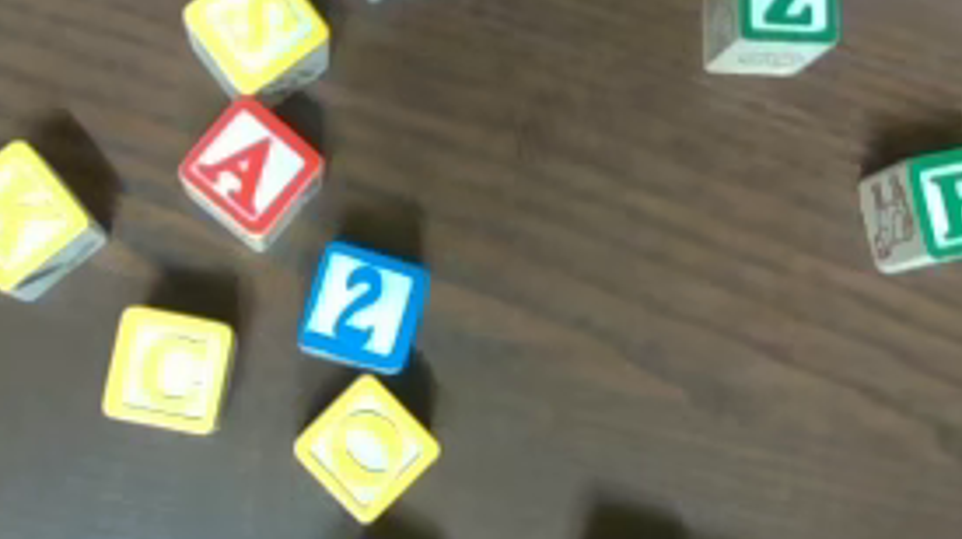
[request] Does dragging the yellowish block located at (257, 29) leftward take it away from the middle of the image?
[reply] yes
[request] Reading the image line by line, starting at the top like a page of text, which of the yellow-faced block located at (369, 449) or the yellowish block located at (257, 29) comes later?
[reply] the yellow-faced block
